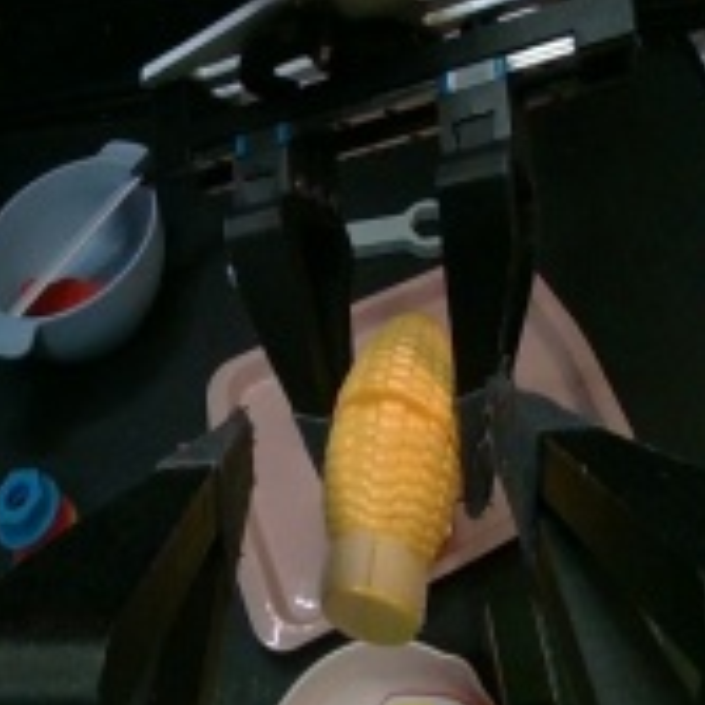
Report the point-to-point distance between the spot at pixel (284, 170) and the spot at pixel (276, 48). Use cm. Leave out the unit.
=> 2.2
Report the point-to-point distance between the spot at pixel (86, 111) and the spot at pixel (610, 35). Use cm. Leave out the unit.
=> 58.1
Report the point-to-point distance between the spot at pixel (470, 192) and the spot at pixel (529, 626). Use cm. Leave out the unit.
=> 21.1
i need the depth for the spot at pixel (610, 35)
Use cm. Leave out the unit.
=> 14.0
